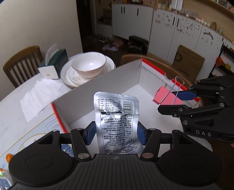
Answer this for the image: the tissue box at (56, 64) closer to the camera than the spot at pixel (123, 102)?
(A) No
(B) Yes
A
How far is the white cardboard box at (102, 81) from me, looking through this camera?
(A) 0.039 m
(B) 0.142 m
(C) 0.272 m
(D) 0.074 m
C
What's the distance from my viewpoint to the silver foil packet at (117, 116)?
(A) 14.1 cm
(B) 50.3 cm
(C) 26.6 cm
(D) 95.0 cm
A
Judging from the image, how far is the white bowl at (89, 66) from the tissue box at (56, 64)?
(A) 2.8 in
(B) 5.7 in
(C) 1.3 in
B
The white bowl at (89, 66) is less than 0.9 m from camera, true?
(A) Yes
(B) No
A
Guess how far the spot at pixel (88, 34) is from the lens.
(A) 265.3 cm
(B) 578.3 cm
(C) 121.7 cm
A
